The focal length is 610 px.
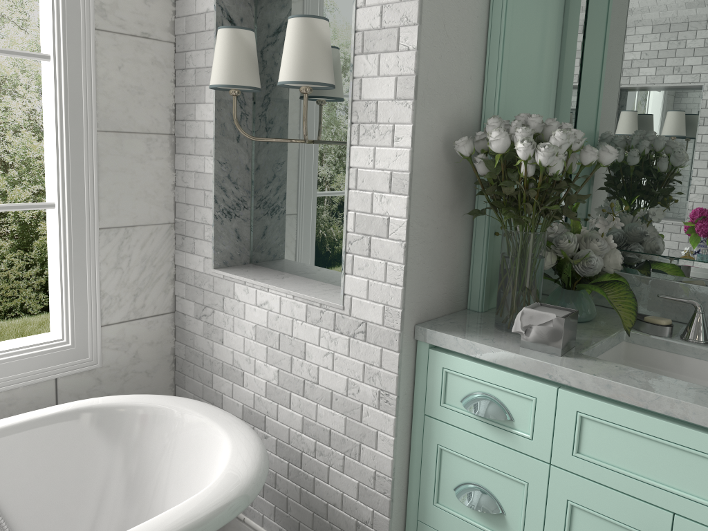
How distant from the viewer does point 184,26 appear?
7.89 feet

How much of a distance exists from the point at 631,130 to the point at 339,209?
1.03 m

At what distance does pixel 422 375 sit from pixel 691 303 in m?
0.83

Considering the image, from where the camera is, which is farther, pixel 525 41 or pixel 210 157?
pixel 210 157

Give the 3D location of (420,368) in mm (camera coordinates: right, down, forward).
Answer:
(202, 392, 1871)

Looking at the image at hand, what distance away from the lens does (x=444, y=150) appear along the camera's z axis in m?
1.85

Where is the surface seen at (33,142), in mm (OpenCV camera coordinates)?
(-3609, -1092, 6900)

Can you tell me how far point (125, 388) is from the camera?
98.7 inches

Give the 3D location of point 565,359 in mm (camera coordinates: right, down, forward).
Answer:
(556, 314, 1611)

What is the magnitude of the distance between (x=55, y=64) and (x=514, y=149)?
1.59 metres

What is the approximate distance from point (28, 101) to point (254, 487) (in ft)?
21.3

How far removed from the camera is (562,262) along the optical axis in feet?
6.37

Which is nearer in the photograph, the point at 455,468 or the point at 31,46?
the point at 455,468

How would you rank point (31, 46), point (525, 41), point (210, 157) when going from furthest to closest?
point (31, 46), point (210, 157), point (525, 41)

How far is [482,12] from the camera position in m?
1.90

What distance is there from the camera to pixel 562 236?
6.28ft

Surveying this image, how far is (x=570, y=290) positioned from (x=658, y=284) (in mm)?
329

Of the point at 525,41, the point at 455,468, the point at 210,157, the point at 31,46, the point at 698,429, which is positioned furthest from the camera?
the point at 31,46

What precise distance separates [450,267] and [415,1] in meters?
0.81

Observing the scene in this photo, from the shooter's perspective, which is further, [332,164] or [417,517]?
[332,164]

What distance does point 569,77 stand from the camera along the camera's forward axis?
2.19 m

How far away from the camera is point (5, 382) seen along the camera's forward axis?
2.15 meters

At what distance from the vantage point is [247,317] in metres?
2.29
